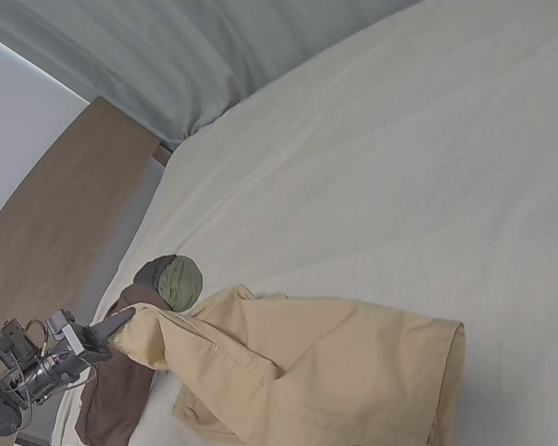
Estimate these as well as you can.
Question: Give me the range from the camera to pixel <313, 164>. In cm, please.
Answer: About 63.4 centimeters

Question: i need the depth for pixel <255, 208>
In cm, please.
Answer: About 66.0 centimeters

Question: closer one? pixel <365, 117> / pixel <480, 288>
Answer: Pixel <480, 288>

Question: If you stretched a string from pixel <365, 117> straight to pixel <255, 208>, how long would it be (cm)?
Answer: About 29.9 centimeters

